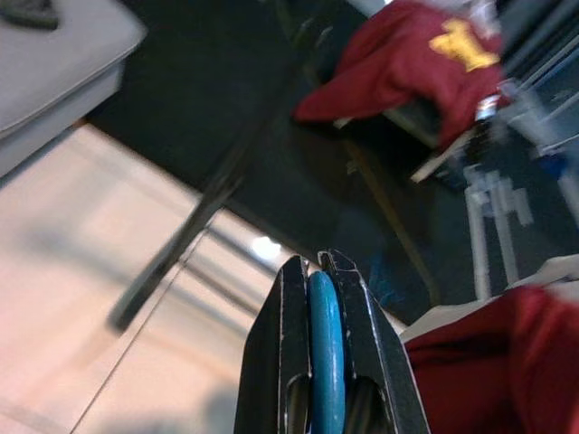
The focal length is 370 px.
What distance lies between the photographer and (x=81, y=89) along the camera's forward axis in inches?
27.52

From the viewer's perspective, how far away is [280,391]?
0.07m

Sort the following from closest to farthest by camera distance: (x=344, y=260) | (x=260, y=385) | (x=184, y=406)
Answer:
(x=260, y=385) → (x=344, y=260) → (x=184, y=406)

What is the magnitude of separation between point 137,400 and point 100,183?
48.7 cm

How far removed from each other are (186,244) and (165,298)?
127 mm

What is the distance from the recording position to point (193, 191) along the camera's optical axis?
105.3 cm

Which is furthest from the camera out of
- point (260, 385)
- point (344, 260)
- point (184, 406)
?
point (184, 406)

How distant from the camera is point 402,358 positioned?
73mm

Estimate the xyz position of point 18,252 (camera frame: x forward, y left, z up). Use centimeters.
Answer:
(69.4, 52.4, -7.1)

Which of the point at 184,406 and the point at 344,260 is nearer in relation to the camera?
the point at 344,260

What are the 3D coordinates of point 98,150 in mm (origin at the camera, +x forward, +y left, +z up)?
(897, 479, 161)

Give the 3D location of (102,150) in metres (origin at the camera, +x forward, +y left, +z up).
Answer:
(0.904, 0.471, 0.162)

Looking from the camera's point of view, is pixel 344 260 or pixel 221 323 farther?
pixel 221 323

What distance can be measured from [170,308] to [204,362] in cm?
13.3

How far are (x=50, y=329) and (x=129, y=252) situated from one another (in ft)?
0.68

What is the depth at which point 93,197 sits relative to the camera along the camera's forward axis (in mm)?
829

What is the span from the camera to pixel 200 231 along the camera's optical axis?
787 millimetres

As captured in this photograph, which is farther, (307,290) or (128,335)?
(128,335)

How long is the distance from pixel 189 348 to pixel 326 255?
0.73 meters

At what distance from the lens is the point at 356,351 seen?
7.0cm

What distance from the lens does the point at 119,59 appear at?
74.9cm

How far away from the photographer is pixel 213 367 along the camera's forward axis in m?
0.75

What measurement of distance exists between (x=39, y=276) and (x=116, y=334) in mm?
183
